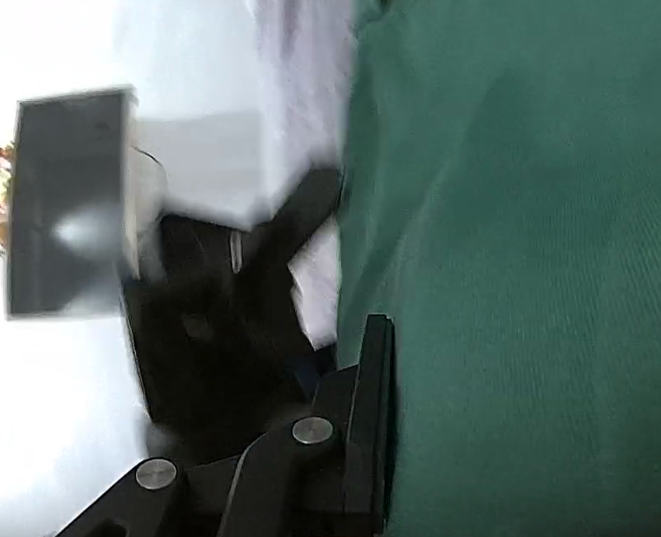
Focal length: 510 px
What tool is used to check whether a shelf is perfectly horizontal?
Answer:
A spirit level
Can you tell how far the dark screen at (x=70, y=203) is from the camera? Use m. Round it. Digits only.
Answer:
1.3
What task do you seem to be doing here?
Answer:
Possibly handling or smoothing a cloth
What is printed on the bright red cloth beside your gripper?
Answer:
The cloth is green, not red.
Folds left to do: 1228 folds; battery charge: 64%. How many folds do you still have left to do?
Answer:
I still have 1228 folds left to do.
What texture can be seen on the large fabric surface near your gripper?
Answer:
Fine woven ribbing with soft creases
